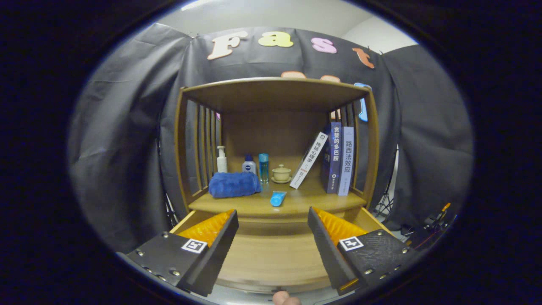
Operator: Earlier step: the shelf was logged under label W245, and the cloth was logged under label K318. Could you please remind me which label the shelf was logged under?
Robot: Label W245
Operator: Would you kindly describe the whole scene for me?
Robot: A wooden shelf unit holds a rolled blue cloth, a few bottles, a small lidded pot, a small blue item and some books, one of which is leaning. Dark fabric hangs around it, with colourful letters fixed above. Two black gripper jaws with orange inner pads and square markers reach in from the bottom of the view.
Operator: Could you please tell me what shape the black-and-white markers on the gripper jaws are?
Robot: The markers on the gripper jaws are square.
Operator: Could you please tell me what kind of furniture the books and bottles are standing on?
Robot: A wooden shelf unit
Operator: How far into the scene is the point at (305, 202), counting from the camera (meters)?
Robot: 0.386 metres from the camera.
